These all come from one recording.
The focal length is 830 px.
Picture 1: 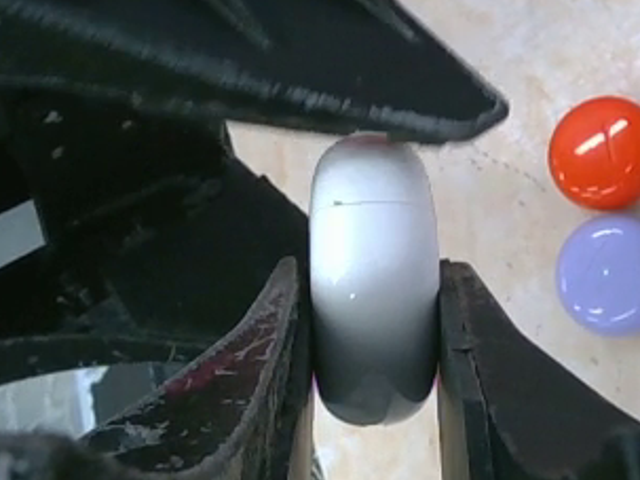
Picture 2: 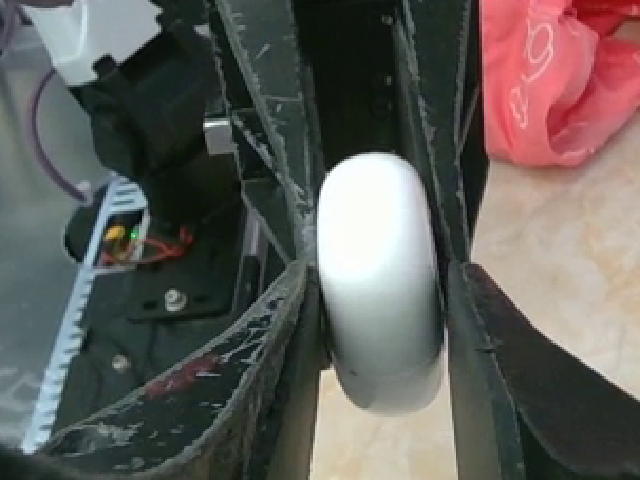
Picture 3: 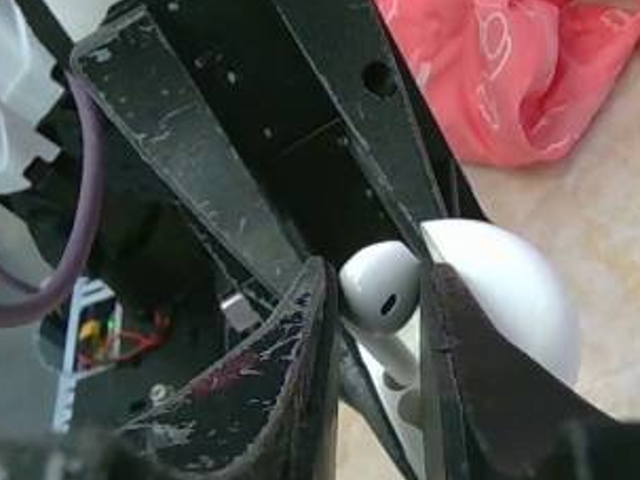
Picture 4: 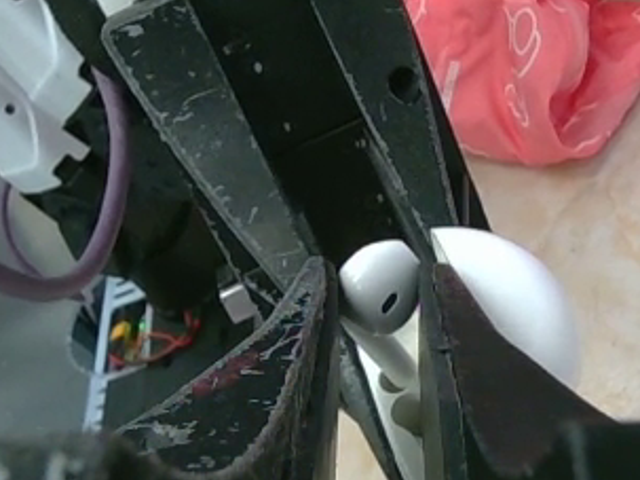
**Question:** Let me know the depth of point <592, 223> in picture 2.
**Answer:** 50.9 centimeters

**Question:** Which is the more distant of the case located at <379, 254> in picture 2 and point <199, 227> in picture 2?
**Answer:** point <199, 227> in picture 2

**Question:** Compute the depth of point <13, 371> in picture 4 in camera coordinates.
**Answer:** 60.3 centimeters

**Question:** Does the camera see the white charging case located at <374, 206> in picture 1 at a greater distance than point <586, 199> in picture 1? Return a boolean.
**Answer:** false

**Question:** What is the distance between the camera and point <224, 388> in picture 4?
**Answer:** 9.2 centimeters

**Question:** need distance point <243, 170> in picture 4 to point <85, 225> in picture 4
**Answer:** 29.1 centimeters

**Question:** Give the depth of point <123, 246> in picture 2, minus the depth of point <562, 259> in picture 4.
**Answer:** 15.5 centimeters

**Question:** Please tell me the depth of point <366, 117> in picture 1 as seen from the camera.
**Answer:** 12.8 centimeters

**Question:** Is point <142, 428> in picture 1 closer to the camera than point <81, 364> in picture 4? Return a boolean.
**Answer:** true

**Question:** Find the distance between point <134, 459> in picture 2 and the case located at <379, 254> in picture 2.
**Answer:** 7.2 centimeters

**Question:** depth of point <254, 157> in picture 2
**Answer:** 19.3 centimeters

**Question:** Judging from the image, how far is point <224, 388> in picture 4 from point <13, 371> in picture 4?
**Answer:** 55.3 centimeters

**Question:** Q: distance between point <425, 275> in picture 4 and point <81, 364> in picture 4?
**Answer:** 48.0 centimeters

